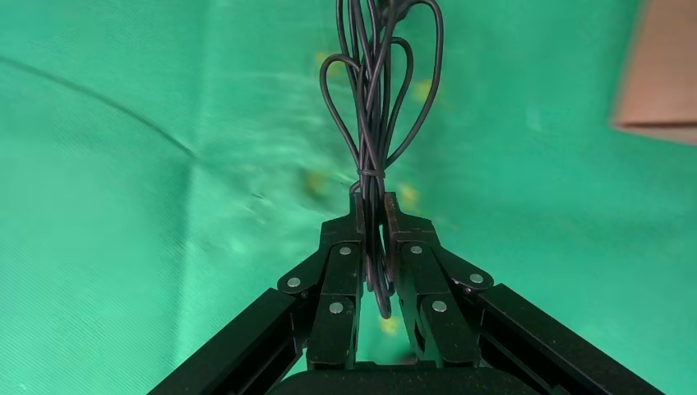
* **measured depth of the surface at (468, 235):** 218 mm
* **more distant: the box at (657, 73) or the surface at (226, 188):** the box at (657, 73)
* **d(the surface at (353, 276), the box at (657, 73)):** 229 mm
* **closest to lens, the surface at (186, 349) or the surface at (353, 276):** the surface at (353, 276)
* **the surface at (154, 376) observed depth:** 183 mm
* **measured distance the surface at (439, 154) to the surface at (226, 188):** 115 mm
